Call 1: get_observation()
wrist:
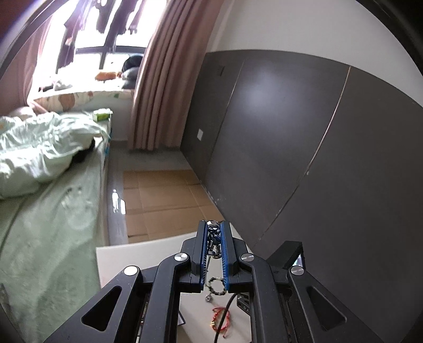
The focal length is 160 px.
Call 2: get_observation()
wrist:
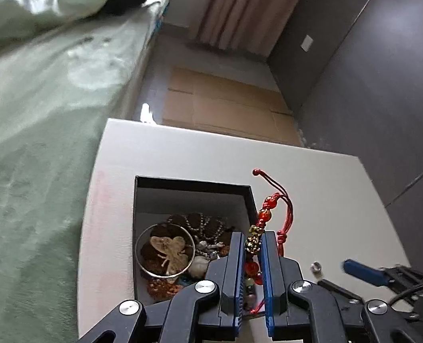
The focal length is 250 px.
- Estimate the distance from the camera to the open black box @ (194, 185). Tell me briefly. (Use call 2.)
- Roughly 0.211 m.
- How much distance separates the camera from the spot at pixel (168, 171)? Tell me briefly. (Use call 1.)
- That's 1.492 m.
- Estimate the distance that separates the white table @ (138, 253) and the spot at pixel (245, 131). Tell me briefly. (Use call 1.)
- Roughly 0.874 m in a straight line.
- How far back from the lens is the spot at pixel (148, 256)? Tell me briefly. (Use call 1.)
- It's about 0.371 m away.
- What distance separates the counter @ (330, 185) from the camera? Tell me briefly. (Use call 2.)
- Maybe 0.345 m.
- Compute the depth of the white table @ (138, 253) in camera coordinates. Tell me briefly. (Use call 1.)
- Somewhere near 0.365 m.
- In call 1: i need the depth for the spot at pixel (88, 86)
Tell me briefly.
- That's 1.139 m.
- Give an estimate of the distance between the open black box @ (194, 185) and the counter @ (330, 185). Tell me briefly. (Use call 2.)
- Looks like 0.237 m.
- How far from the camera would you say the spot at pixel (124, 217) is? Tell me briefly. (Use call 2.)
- I'd say 0.227 m.
